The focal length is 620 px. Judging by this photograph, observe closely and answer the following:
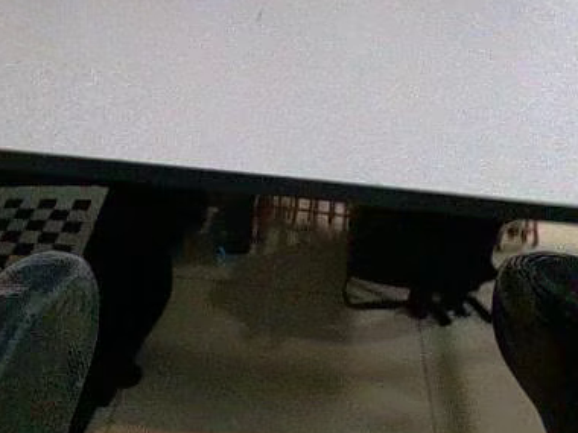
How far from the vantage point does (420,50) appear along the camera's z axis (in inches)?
20.55

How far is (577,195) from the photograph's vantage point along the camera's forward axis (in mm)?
370

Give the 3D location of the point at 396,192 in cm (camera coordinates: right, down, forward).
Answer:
(6.4, -1.4, 37.9)

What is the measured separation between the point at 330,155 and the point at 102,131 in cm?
14.2

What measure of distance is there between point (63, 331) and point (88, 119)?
333mm

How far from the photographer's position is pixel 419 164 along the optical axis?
0.379m

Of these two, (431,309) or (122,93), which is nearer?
(122,93)

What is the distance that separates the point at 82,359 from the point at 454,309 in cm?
114.4

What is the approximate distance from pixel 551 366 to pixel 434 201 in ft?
0.981

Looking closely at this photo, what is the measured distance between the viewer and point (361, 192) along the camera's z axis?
14.74 inches

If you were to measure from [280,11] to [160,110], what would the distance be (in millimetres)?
226

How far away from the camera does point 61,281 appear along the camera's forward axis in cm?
8.3

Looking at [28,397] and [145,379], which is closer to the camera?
[28,397]

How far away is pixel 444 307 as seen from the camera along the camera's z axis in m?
1.182

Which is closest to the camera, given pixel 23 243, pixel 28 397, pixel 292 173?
pixel 28 397

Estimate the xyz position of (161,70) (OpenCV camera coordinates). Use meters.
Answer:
(-0.094, -0.108, 0.454)

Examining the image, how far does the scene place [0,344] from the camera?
0.219 ft

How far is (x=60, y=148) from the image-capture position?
0.366 meters

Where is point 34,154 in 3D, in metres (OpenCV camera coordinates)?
(-0.155, -0.038, 0.367)

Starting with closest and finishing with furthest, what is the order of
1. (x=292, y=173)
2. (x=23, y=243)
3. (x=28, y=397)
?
(x=28, y=397) → (x=292, y=173) → (x=23, y=243)

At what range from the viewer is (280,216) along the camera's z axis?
141.3cm

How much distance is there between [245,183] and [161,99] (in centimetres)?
9.5

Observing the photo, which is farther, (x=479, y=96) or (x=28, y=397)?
(x=479, y=96)
